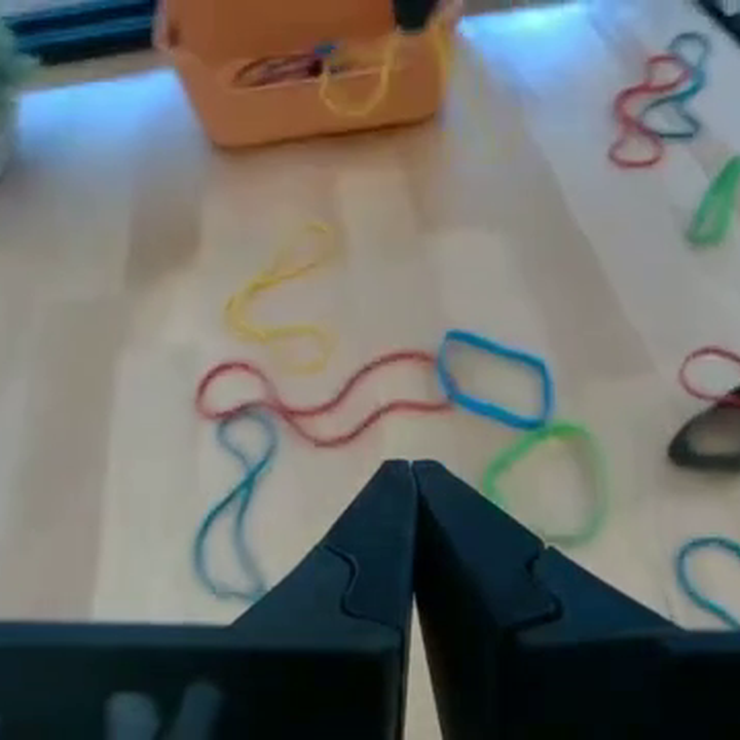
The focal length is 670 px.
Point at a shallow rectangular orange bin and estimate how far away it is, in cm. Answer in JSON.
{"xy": [216, 33], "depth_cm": 52.8}
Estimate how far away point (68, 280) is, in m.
0.420
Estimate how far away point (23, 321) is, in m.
0.402
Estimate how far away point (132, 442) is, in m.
0.340
